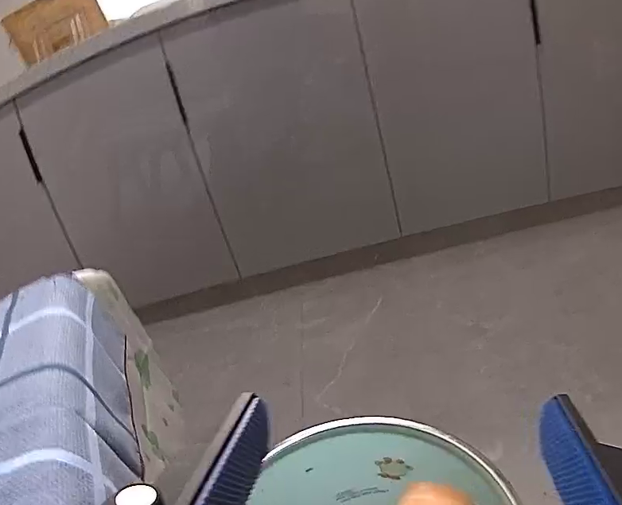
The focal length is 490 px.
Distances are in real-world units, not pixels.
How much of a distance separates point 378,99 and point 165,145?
0.497 meters

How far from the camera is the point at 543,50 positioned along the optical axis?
3.232 ft

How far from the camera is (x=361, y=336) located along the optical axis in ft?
3.448

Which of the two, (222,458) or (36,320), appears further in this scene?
(36,320)

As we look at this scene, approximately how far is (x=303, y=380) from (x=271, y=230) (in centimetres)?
39.0

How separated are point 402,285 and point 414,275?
0.153ft

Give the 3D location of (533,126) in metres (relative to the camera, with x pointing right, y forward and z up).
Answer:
(0.525, 1.073, 0.314)

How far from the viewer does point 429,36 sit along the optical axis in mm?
984

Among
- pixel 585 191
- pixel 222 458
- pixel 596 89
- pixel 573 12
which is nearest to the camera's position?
pixel 222 458

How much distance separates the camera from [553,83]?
3.348 feet

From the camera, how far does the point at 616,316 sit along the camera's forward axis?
85.1 centimetres

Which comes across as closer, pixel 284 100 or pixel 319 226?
pixel 284 100

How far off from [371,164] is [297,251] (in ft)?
0.936

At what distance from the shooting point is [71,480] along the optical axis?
244 millimetres

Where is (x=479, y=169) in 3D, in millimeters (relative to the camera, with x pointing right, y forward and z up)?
(402, 1130, 205)

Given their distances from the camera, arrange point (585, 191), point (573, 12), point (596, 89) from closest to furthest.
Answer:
point (573, 12), point (596, 89), point (585, 191)

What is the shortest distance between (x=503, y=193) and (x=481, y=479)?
3.316ft

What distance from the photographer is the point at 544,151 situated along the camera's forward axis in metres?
1.105

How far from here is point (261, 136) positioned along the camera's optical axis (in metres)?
1.095

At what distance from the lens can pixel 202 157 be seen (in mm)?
1113

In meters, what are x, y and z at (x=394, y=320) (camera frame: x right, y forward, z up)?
(0.182, 1.065, -0.151)

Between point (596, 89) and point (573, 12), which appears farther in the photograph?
point (596, 89)

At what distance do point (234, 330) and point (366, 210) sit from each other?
440 millimetres
